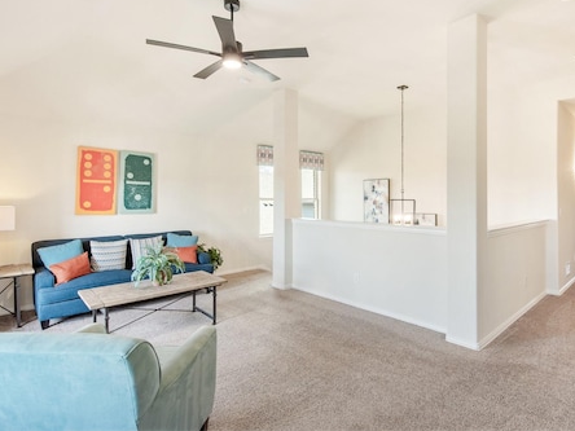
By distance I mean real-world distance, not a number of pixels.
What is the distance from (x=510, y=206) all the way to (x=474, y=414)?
3662 mm

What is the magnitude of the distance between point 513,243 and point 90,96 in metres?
5.14

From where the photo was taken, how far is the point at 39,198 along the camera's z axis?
14.9ft

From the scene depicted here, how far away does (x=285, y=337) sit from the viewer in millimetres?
3414

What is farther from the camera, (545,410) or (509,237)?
(509,237)

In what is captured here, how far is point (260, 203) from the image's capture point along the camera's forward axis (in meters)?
6.58

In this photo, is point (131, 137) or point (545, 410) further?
point (131, 137)

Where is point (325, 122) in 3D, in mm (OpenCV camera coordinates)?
(751, -1791, 6617)

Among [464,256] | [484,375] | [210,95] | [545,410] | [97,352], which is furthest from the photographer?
[210,95]

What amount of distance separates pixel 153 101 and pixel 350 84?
2.71m

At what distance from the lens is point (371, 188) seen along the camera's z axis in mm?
6941

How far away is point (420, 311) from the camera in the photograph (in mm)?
3594

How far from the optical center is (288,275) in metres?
5.13

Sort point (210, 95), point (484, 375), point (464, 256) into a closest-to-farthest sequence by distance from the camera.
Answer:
point (484, 375) → point (464, 256) → point (210, 95)

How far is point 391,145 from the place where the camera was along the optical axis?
21.5 feet

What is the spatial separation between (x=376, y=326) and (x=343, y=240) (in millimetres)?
1177

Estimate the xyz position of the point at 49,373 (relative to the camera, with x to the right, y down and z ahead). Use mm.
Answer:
(-830, 551, 1345)

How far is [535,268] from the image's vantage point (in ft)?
13.6

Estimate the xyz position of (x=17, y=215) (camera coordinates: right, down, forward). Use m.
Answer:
(-3.16, -0.02, 4.41)

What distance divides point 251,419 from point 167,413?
822 mm

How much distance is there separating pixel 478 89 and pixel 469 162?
64 centimetres

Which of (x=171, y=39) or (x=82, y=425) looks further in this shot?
(x=171, y=39)

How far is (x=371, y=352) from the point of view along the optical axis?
9.89ft
